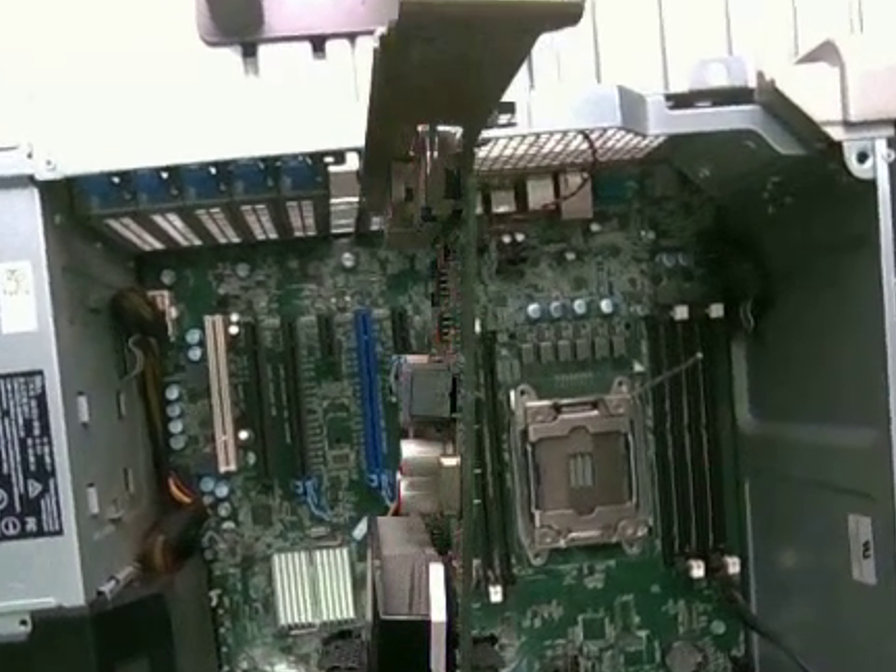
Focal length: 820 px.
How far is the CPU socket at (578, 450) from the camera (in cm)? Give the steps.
True size ≈ 8.2 cm
Endpoints: (575, 399), (585, 544)
Size in the image = √((585 - 575)² + (544 - 399)²) = 145 px
Distance = focal length × true size / size in the image = 820 × 8.2 / 145 = 46.4 cm
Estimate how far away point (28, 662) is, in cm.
31.3
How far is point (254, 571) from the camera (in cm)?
45.9
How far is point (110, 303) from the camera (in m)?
0.392
